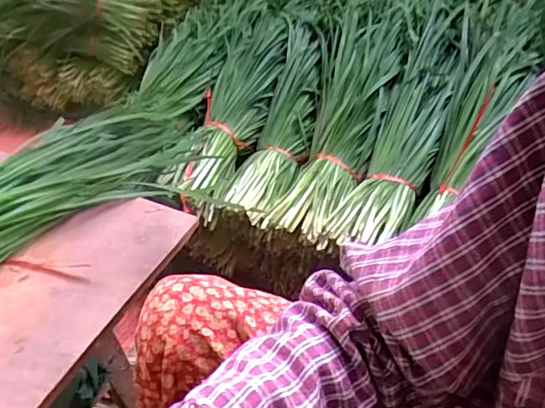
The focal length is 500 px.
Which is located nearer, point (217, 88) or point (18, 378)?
point (18, 378)

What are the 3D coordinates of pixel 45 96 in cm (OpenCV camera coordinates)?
(-72.1, -34.3, 159.7)

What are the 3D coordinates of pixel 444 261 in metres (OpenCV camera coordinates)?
(0.082, 0.027, 0.240)

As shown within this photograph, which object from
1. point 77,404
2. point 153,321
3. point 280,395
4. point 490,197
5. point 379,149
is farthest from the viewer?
point 379,149

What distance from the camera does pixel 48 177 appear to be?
0.661 m

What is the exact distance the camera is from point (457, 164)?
2.331 feet

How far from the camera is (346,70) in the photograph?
802 mm

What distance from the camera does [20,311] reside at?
53.6 cm

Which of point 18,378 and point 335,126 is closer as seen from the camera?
point 18,378

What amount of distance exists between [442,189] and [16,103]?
146.6 centimetres

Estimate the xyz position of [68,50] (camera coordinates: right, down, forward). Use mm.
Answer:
(-611, -460, 1506)

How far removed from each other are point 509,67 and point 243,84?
421 millimetres

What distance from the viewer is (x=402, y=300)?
10.20 inches

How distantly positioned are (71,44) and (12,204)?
40.76 inches

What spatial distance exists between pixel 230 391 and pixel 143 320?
23.3cm

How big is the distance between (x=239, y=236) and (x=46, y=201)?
33.9 centimetres

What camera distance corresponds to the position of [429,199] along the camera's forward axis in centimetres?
70.5

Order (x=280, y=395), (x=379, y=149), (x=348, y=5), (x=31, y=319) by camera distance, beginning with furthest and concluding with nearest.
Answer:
(x=348, y=5) > (x=379, y=149) > (x=31, y=319) > (x=280, y=395)

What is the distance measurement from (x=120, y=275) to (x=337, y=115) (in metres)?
0.409

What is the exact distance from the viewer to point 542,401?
23.7 cm

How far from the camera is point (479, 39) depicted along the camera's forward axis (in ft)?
2.642

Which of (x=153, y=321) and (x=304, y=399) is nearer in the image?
(x=304, y=399)

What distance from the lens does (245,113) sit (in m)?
0.866
